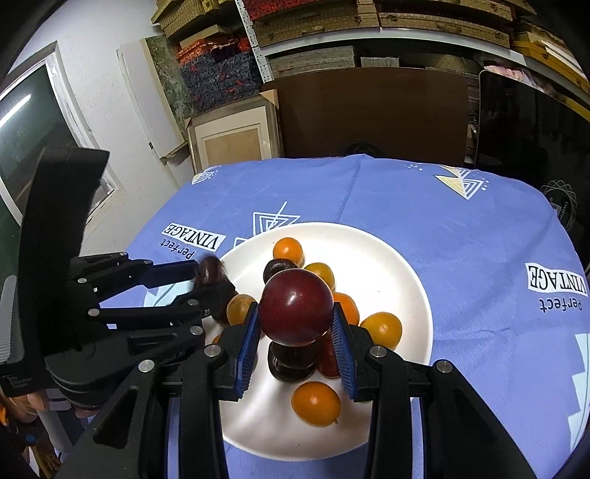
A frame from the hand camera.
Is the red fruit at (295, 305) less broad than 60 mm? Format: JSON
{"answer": true}
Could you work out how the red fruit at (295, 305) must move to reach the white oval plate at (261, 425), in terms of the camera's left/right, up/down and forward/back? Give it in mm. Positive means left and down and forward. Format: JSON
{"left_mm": 31, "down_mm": 131, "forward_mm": 58}
